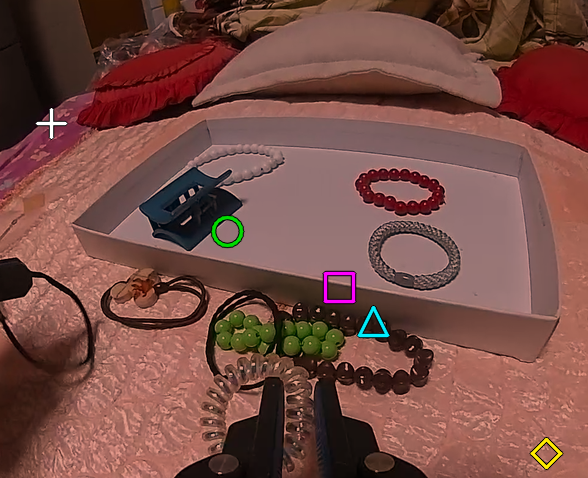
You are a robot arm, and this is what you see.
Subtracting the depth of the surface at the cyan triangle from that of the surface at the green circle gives 8.9 centimetres.
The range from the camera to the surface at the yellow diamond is 12.1 centimetres.
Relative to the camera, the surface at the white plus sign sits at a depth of 74.5 centimetres.
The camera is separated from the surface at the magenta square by 18.3 centimetres.
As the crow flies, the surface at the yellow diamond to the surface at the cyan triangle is 11.2 centimetres.
